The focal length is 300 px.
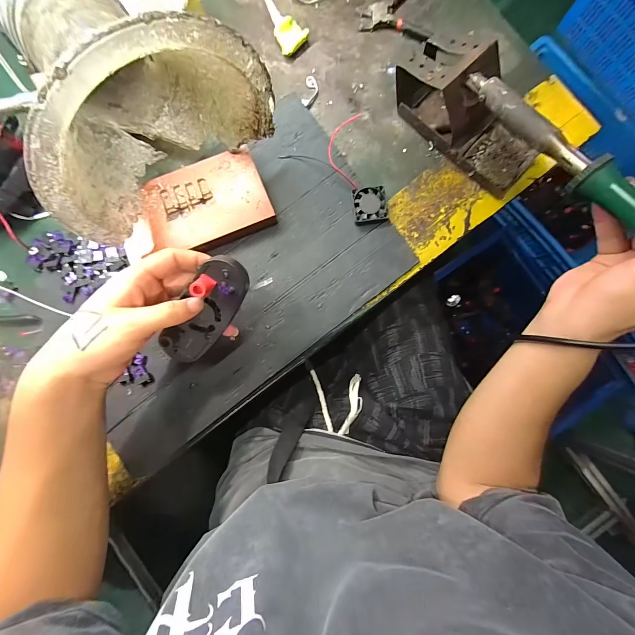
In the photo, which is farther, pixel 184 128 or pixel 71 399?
pixel 184 128

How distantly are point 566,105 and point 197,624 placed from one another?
625 mm

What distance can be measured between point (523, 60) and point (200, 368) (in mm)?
544

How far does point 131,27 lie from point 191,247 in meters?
0.19

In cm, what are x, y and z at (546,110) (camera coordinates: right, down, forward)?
(28.2, -25.4, 37.3)

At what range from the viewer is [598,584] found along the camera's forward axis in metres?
0.21

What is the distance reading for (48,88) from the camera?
0.575ft

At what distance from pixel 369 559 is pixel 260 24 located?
0.62 m

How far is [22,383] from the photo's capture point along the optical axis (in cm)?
22.8

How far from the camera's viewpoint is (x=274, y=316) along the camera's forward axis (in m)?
0.35

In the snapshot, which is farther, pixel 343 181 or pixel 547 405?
pixel 343 181

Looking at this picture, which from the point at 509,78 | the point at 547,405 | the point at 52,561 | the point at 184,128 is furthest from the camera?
the point at 509,78

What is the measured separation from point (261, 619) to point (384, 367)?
0.28 m

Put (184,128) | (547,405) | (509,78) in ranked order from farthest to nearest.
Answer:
(509,78)
(184,128)
(547,405)

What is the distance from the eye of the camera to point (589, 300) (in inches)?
9.98

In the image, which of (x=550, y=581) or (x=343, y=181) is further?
(x=343, y=181)

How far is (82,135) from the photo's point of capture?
0.941 ft

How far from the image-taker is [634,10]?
3.026 feet

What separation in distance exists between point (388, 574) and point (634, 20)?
162.2 centimetres

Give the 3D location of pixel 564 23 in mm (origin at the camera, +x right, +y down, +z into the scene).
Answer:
(916, -1088, 1121)

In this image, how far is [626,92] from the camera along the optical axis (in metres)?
1.05

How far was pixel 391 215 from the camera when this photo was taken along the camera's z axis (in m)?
0.37

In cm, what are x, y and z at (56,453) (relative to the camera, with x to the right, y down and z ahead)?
(-20.6, 10.7, 23.9)
